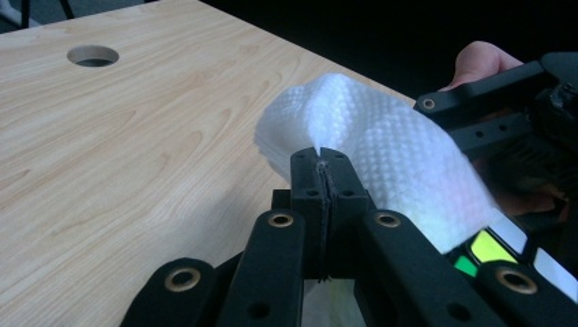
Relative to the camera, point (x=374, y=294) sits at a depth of 0.067 meters.
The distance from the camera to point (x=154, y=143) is 0.261 meters.
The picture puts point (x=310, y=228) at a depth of 0.080 meters.
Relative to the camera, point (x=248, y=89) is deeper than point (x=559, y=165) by 0.234 meters.
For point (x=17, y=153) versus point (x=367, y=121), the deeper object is point (x=17, y=153).
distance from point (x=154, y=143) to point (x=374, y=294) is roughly 0.243 meters
